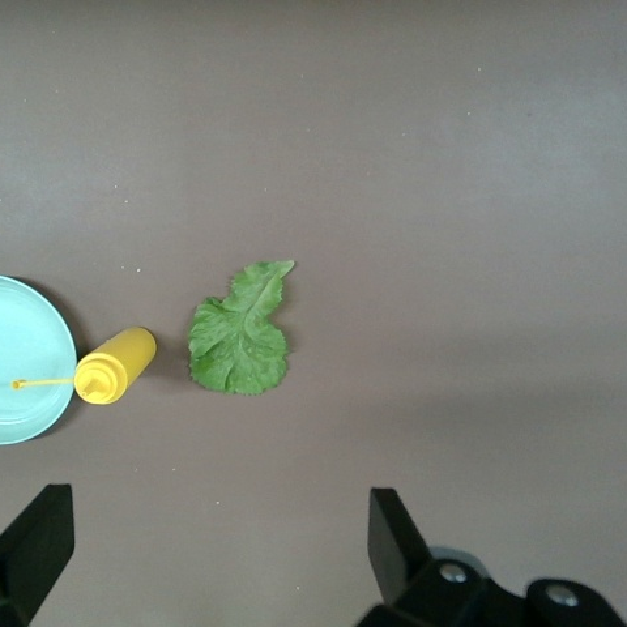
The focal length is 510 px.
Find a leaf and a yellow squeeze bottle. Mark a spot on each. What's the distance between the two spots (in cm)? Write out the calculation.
Leaf: at (237, 349), depth ≈ 57.8 cm
Yellow squeeze bottle: at (106, 371), depth ≈ 43.9 cm
Difference across the image ≈ 10.8 cm
Depth difference = 57.8 - 43.9 = 13.9 cm
Total distance = sqrt(difference across the image^2 + depth difference^2) = sqrt(10.8^2 + 13.9^2) = 17.6 cm
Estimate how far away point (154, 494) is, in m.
0.617
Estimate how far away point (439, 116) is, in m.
0.544
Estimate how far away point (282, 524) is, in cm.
62.0
